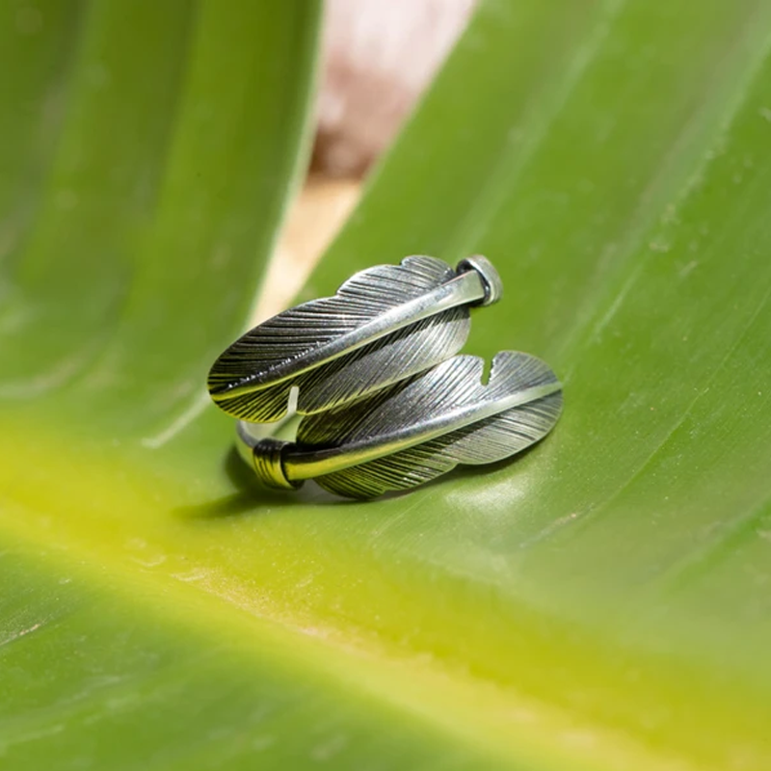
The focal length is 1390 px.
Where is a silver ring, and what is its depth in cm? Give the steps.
Position in the image: (383, 384)
Edge pixels: (215, 401), (547, 366)
Span in the image = sqrt((547 - 215)^2 + (401 - 366)^2) = 334 px
Real span ≈ 2.2 cm
Distance from the camera = focal length * real span / span in the image = 1390 * 2.2 / 334 = 9.2 cm
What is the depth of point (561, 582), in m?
0.081
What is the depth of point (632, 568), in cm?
8.1
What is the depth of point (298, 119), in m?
0.118
